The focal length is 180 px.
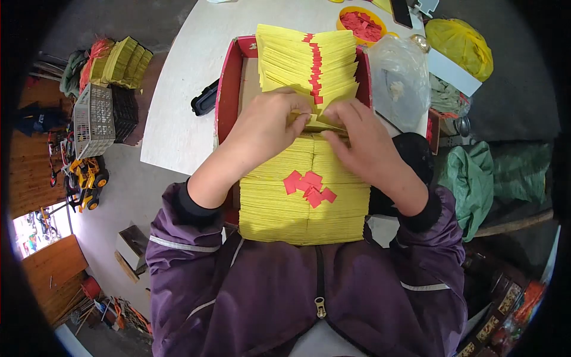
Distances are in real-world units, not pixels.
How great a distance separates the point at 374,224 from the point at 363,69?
3.935 feet

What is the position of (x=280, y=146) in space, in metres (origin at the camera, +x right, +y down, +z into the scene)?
(-0.009, -0.036, 0.208)

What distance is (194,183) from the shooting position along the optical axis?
21.1cm

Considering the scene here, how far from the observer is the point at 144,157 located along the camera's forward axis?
1.327ft

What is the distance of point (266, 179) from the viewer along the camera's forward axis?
0.926ft

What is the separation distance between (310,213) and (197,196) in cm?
17.5

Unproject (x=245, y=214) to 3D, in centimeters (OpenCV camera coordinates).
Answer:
(-7.0, 6.1, 28.7)

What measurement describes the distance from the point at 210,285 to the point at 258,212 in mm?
139

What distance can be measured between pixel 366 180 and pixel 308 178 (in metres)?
0.090

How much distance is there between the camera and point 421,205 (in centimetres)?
22.0

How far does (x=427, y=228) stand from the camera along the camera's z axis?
0.752ft

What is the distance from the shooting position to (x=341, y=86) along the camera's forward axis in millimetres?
281

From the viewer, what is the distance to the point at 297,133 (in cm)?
23.5

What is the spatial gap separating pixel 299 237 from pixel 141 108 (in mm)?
1695

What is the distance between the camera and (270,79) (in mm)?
285

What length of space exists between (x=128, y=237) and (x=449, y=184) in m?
2.177

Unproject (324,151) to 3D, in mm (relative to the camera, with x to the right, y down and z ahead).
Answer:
(57, -41, 283)

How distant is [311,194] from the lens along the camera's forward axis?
28.3 cm
